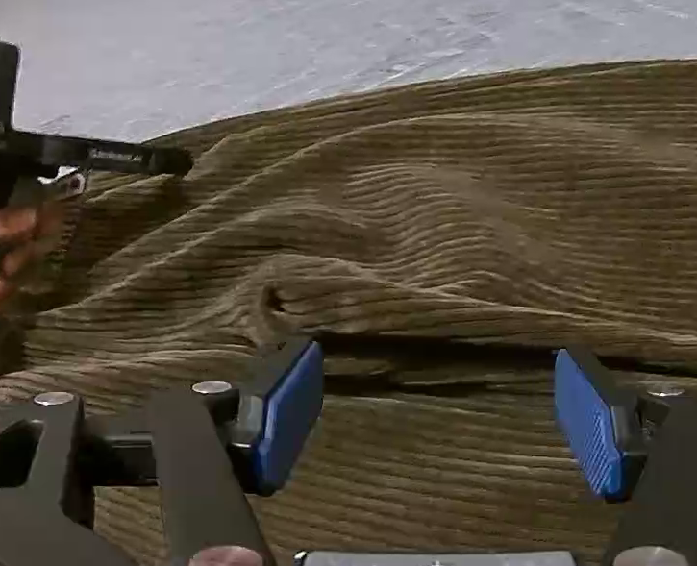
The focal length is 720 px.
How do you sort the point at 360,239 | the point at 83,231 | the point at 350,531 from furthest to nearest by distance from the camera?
the point at 83,231 > the point at 360,239 > the point at 350,531

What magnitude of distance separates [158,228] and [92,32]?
0.57 metres

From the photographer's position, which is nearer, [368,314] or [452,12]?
[368,314]

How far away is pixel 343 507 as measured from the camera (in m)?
0.32

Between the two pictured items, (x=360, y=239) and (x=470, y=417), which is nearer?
(x=470, y=417)

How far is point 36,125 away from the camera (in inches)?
30.78

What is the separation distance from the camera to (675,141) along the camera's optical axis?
360 millimetres

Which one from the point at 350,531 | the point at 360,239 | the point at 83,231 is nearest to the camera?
the point at 350,531

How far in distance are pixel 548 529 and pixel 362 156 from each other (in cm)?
25.0

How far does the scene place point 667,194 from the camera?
34.2cm

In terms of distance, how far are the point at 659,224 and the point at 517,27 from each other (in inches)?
11.78

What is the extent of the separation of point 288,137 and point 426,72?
0.17 m

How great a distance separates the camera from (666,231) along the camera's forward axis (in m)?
0.33

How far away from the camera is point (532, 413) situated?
305 millimetres

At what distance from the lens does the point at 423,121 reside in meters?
0.42

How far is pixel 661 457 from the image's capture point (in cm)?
7.7

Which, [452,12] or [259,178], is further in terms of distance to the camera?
[452,12]

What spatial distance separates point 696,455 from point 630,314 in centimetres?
25.3

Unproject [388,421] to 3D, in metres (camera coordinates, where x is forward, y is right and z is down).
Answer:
(0.332, 0.018, 0.065)

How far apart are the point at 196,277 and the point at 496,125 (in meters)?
0.20

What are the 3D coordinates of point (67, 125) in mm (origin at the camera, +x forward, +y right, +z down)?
(750, -319, -167)

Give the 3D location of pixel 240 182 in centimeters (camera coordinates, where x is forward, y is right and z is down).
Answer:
(44.9, -6.9, -6.3)

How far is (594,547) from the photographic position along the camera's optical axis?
0.881 ft
